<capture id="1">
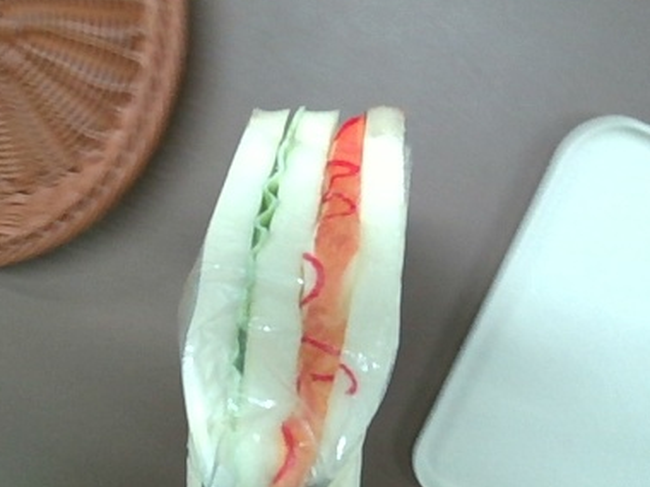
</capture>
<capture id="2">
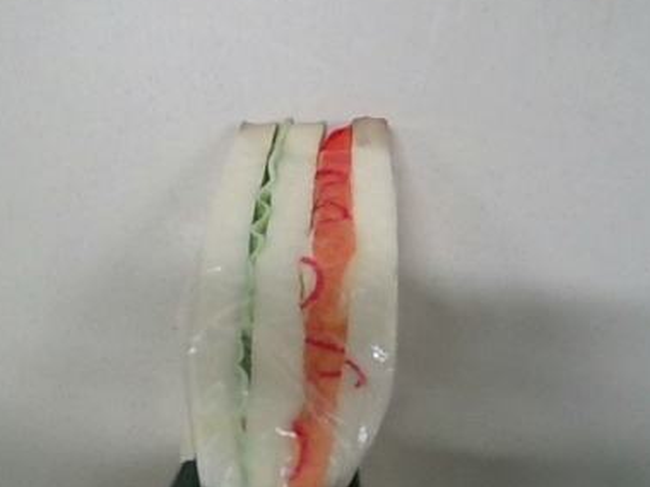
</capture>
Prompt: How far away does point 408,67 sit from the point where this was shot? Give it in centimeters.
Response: around 20.7 cm

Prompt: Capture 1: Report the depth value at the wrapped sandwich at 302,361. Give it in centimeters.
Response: around 14.3 cm

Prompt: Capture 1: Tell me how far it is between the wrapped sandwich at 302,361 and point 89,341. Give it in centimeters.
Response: around 34.3 cm

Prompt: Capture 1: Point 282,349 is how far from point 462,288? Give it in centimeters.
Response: around 28.6 cm

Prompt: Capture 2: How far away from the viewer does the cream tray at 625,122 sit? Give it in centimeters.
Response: around 20.7 cm

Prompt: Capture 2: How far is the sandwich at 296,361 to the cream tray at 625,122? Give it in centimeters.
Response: around 13.4 cm

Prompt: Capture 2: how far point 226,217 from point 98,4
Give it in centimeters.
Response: around 9.2 cm

